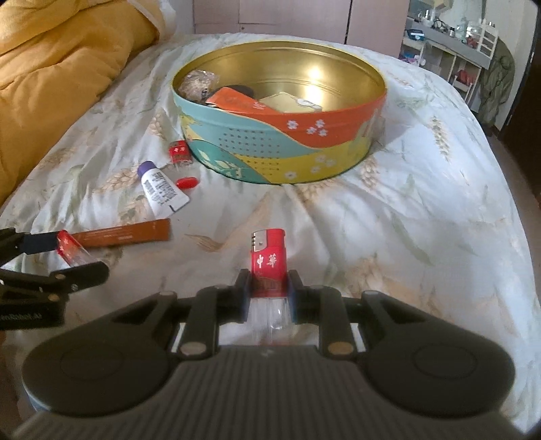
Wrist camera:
For this image, is the red lighter @ (268, 267) less than 300mm away from the camera?

yes

Can you estimate how far the round tin @ (281, 135) is from the red lighter @ (268, 267)? Reply in plain English.

The direct distance between the red lighter @ (268, 267) and the round tin @ (281, 135) works out to 122mm.

Along the viewing direction, how far away is the round tin @ (281, 135)? Reply in plain English.

The photo places the round tin @ (281, 135) at a depth of 213mm.

camera to the surface at (93, 173) distance pls
Reply in plain English.

In this image, the depth of the surface at (93, 173) is roughly 255mm.

Who's closer to the camera, the surface at (319, 292) or the surface at (458, 230)? Reply in plain English.

Between the surface at (319, 292) and the surface at (458, 230), the one that comes first in depth is the surface at (319, 292).

Is the surface at (251, 105) less than 600mm out from the lens?

yes

What's the depth to the surface at (207, 270)? Reply in plain English.

In this image, the depth of the surface at (207, 270) is roughly 199mm.

What is the depth value of the surface at (358, 132)? Reply in plain English.

The surface at (358, 132) has a depth from the camera of 234mm.

